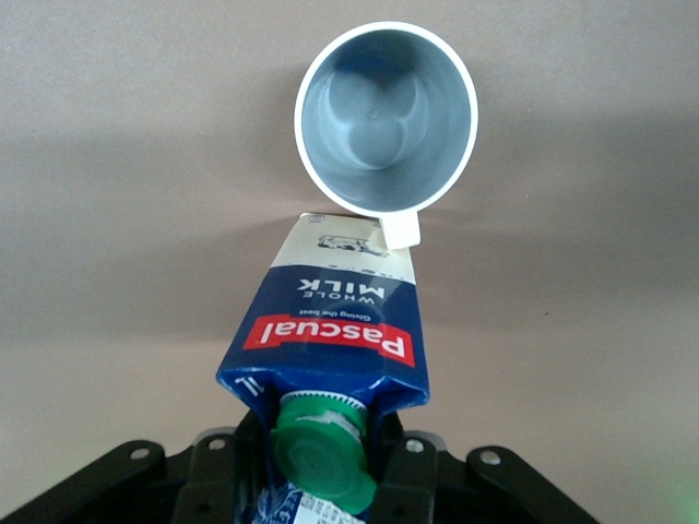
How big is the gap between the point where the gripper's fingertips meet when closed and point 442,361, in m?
0.201

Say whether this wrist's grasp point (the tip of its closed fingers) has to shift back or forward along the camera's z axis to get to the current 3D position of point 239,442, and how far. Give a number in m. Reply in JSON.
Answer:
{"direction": "back", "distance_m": 0.045}

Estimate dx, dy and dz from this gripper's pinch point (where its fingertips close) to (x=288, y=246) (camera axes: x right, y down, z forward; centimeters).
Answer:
(-2.0, -7.2, 3.6)

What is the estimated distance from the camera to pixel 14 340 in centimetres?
33.5

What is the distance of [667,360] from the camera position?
0.349 meters

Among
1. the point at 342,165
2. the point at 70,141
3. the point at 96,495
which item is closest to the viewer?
the point at 96,495

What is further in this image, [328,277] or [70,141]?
[70,141]

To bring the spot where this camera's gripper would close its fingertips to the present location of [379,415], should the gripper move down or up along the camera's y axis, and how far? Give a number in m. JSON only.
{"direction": "up", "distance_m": 0.020}

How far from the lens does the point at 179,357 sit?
0.342 meters

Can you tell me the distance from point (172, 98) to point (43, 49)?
0.257 feet

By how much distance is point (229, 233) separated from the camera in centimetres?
30.2

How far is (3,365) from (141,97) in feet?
0.834

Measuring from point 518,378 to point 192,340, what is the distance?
26.9 centimetres

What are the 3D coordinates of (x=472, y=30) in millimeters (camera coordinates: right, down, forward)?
(72, -142, 253)

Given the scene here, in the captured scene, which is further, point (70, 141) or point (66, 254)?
point (66, 254)

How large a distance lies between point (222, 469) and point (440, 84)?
19.8cm

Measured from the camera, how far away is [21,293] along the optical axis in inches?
12.56

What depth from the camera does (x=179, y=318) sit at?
328mm

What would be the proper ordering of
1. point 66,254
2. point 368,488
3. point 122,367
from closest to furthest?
1. point 368,488
2. point 66,254
3. point 122,367

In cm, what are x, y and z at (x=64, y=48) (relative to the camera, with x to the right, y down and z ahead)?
(-17.5, -13.2, 25.5)

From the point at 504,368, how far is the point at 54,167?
36.6 cm

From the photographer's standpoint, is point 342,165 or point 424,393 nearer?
point 424,393

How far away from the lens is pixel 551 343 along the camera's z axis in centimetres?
34.0

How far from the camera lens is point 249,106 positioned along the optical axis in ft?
0.881

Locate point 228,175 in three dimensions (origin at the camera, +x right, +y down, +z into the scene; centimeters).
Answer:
(-8.4, -6.2, 28.5)

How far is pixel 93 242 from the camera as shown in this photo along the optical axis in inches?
11.95

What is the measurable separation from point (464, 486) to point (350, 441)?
1.23 inches
